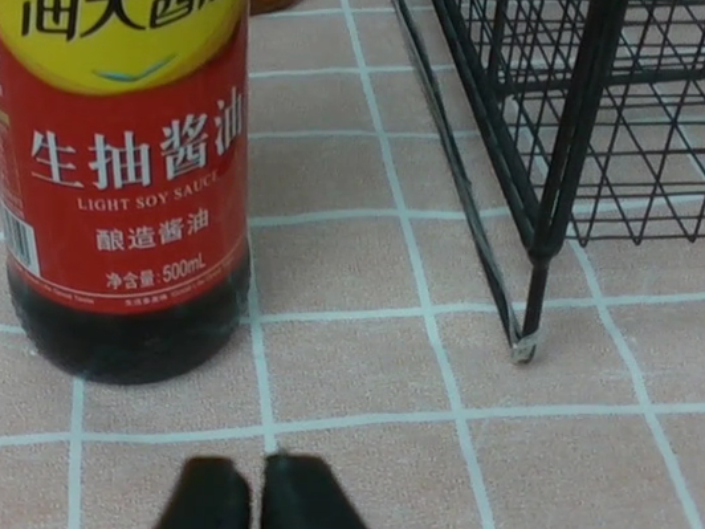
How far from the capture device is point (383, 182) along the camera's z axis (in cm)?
37.5

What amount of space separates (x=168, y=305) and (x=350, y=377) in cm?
5.8

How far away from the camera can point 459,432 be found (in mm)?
303

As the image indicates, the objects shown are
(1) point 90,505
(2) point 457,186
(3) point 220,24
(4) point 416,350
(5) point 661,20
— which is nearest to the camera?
(3) point 220,24

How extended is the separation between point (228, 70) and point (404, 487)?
0.358ft

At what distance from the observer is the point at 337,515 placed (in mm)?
102

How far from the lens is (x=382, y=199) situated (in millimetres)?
370

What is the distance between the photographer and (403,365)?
31.9cm

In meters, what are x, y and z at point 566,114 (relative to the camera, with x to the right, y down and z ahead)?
(0.045, -0.031, 0.257)

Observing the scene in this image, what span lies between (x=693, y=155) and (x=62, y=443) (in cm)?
22.0

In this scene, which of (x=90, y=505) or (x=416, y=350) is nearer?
(x=90, y=505)

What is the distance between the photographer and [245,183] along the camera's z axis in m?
0.285

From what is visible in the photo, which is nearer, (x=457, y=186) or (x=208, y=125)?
(x=208, y=125)

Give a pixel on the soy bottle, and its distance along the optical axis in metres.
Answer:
(111, 60), 0.226 metres

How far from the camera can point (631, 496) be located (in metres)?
0.293

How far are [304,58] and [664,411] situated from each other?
18.2 cm

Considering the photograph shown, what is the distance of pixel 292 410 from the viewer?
0.304 m

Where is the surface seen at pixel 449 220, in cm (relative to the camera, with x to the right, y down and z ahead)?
(2.9, -1.3, 36.4)
